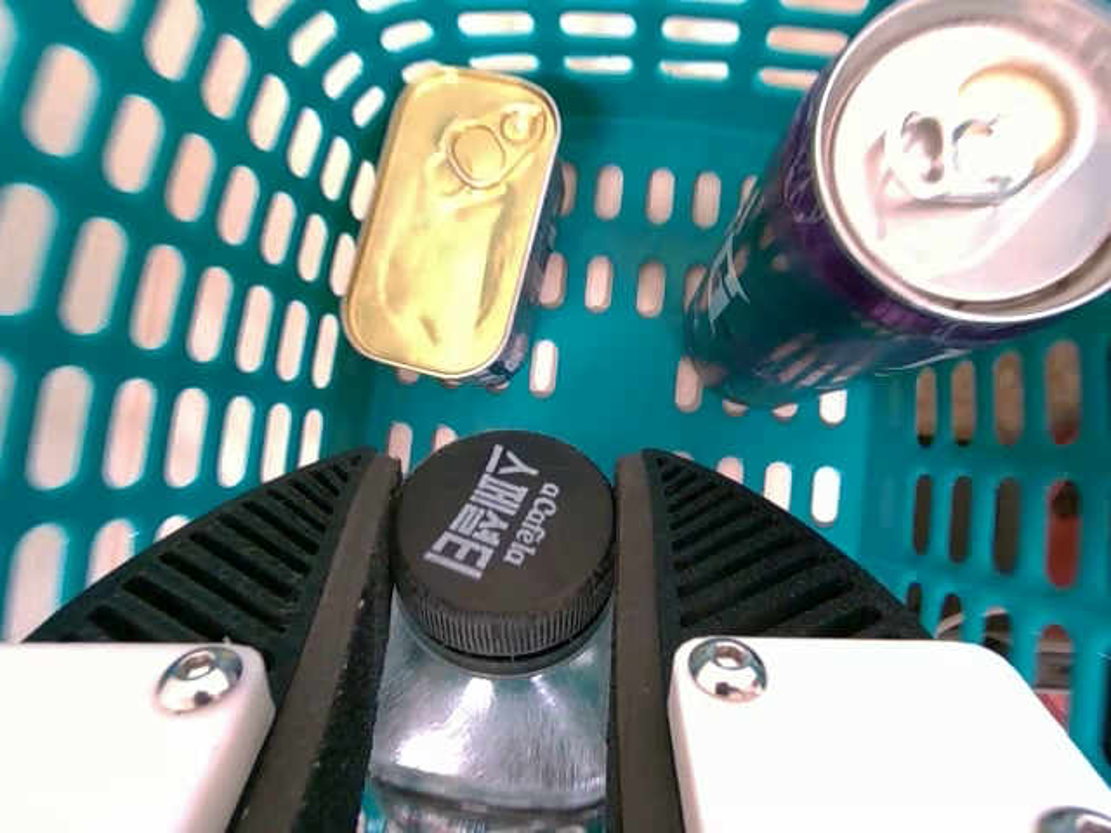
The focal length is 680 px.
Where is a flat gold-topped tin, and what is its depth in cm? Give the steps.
Location: (453, 219)
Edges: (421, 374), (498, 75)
Apparent span = √((498 − 421)² + (374 − 75)²) = 309 px
Actual span ≈ 10.3 cm
Distance from the camera = focal length × actual span ÷ apparent span = 680 × 10.3 ÷ 309 = 22.7 cm
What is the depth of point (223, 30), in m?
0.175
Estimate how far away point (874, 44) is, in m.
0.108
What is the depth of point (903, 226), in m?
0.106
